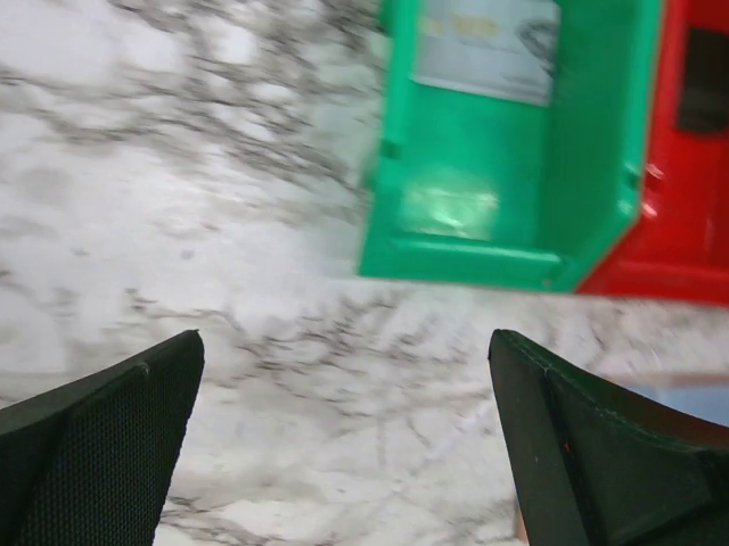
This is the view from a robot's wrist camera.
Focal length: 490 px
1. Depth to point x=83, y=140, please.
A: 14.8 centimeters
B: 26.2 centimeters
B: 26.2 centimeters
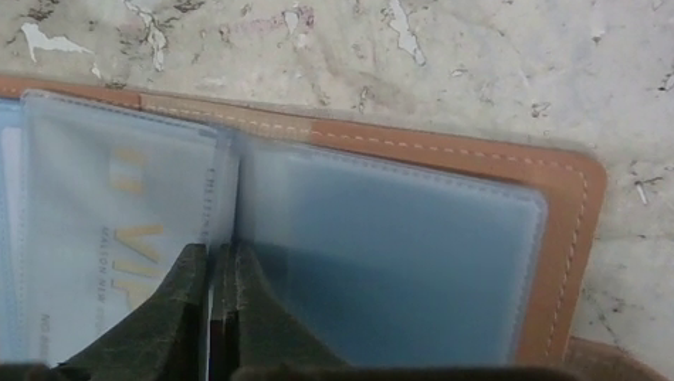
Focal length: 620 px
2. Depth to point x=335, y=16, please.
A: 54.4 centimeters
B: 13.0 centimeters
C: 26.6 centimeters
B: 13.0 centimeters
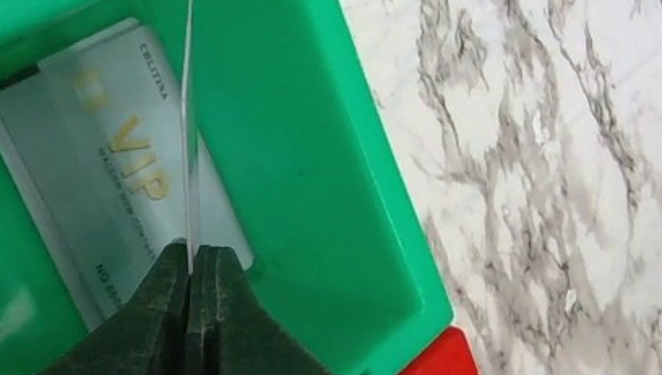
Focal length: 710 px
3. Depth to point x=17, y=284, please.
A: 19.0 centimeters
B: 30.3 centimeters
A: 19.0 centimeters
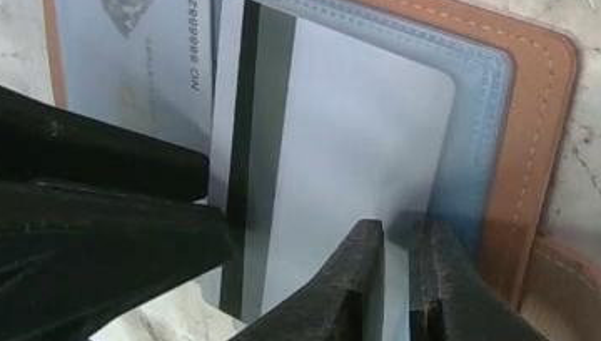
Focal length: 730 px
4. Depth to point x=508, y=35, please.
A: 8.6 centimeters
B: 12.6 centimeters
B: 12.6 centimeters
